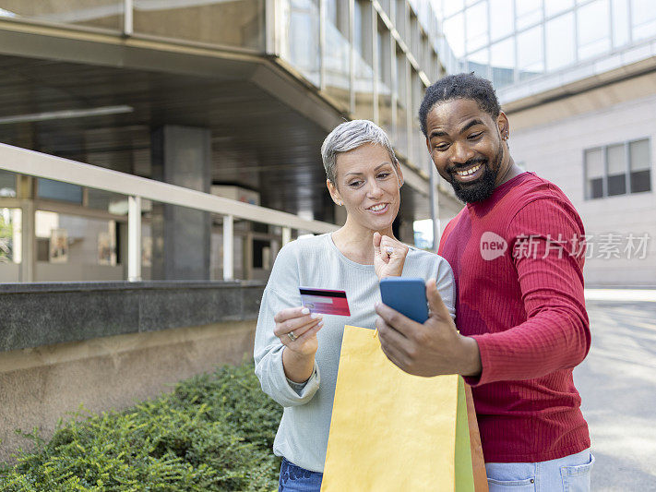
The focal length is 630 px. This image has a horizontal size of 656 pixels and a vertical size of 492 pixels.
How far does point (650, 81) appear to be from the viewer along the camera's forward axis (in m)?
31.1

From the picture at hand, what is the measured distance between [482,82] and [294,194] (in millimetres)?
17438

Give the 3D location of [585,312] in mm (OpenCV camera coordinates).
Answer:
(556, 143, 1365)

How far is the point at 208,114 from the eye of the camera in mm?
10485

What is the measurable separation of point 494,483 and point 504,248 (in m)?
0.65

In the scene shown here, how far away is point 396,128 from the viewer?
1721 centimetres

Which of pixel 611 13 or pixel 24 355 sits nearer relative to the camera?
pixel 24 355

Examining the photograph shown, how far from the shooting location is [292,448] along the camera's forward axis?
1941mm

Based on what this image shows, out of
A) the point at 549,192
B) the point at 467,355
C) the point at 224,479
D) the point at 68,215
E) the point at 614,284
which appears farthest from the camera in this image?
the point at 614,284

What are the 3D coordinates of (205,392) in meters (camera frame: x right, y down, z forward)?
(-1.05, 1.25, 5.32)

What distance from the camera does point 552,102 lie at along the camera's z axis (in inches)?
1389

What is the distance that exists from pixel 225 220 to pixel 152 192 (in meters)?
1.30

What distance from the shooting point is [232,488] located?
13.2 ft

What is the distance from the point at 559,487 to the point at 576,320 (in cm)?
66

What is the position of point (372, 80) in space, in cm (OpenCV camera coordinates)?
(105, -391, 1486)

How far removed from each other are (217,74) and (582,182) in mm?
30079

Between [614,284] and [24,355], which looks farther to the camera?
[614,284]

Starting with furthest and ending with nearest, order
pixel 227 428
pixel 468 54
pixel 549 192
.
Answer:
pixel 468 54 → pixel 227 428 → pixel 549 192

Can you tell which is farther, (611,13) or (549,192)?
(611,13)

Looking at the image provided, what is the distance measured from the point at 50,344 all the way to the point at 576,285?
361 centimetres

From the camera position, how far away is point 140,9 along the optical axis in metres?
7.98

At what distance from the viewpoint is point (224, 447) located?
4350mm

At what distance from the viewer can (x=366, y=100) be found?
1415cm
